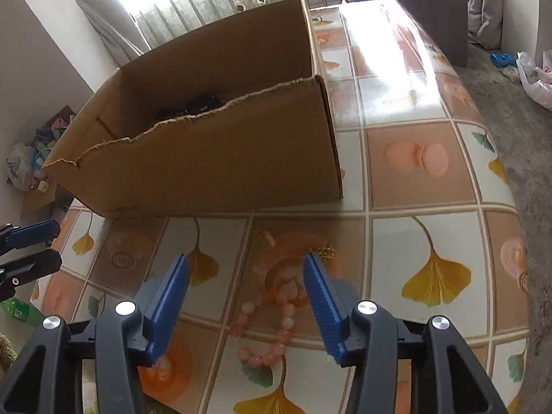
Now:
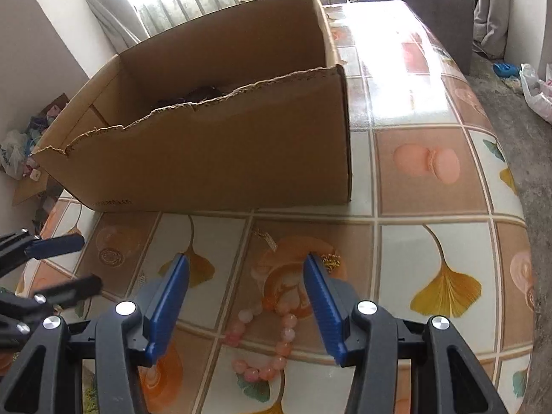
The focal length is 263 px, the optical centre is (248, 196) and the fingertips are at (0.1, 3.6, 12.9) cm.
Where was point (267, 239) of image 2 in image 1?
[266, 237]
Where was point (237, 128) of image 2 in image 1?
[232, 137]
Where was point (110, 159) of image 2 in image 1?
[118, 169]
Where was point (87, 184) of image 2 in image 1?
[97, 193]
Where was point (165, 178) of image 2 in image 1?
[170, 184]
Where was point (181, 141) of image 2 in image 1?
[183, 150]
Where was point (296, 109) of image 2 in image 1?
[283, 117]
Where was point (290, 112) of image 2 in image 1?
[278, 120]
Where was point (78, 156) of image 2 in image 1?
[88, 167]
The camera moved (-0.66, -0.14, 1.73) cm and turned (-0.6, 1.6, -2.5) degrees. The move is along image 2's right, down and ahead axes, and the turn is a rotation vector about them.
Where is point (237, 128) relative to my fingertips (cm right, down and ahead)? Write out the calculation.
In image 1: (232, 137)
Lens distortion: small
Without the rotation = (232, 137) rotated by (0.6, -1.6, 2.5) degrees = (227, 133)
Disparity in x = 227 - 237 = -10 px
Pixels from centre = 227 - 248 = -21 px
Depth = (focal length × move right - pixels from centre × move ahead) / disparity = (263 × (-0.66) - (-21) × 1.73) / (-10) = (-173.58 - (-36.33)) / (-10) = -137.25 / (-10) = 13.7 cm
Right of the camera = (x - centre x) × depth / focal length = (237 - 248) × 13.7 / 263 = -0.6 cm
Down from the camera = (y - centre y) × depth / focal length = (128 - 196) × 13.7 / 263 = -3.5 cm
Offset = (right, down, depth) - fingertips = (-0.6, -3.5, 13.7) - (0.1, 3.6, 12.9) = (-0.7, -7.1, 0.8) cm
Between the fingers? no
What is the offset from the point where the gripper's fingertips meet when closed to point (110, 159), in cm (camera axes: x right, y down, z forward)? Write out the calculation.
In image 1: (118, 169)
Lens distortion: too large to triangulate
Depth by eye ≈ 18.8 cm
Right of the camera ≈ -11.0 cm
Down from the camera ≈ -3.0 cm
Offset = (right, down, depth) - fingertips = (-11.0, -3.0, 18.8) - (0.1, 3.6, 12.9) = (-11.1, -6.6, 5.9) cm
Between the fingers? no
